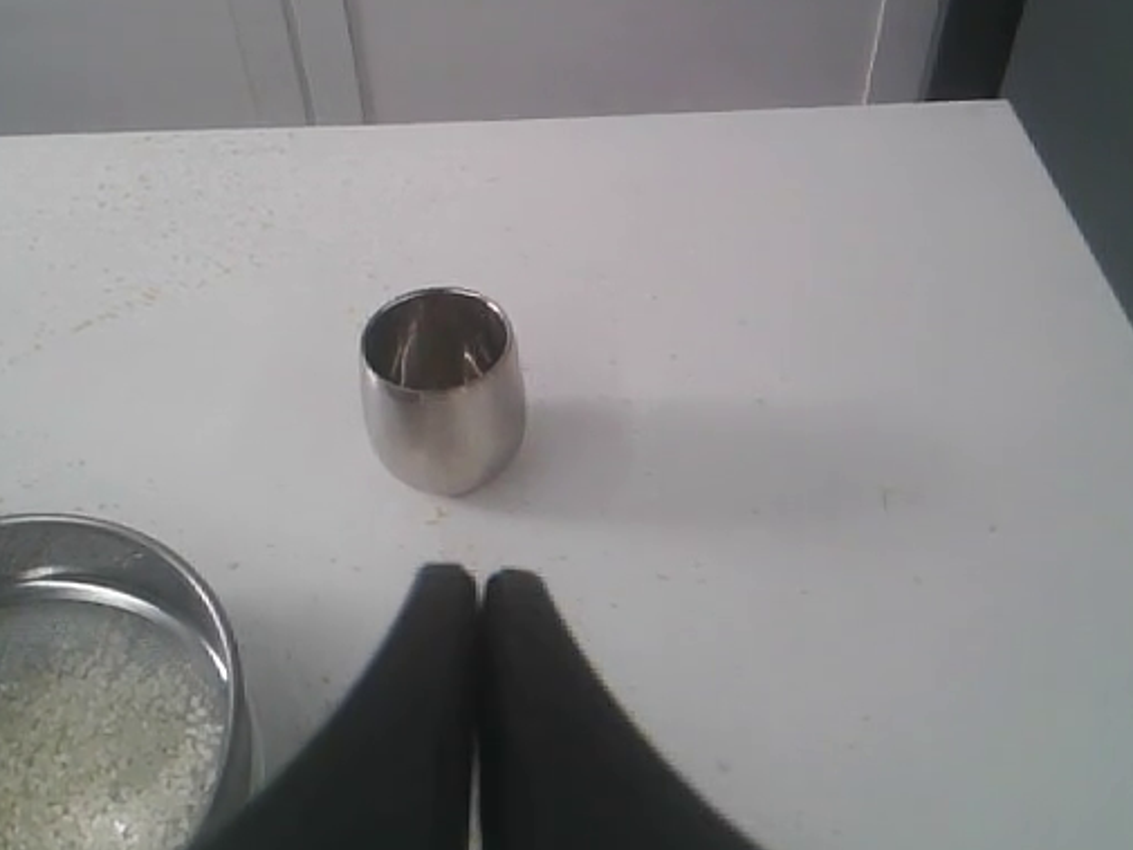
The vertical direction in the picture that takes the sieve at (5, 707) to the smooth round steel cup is up.
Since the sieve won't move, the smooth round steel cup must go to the left in the image to meet it.
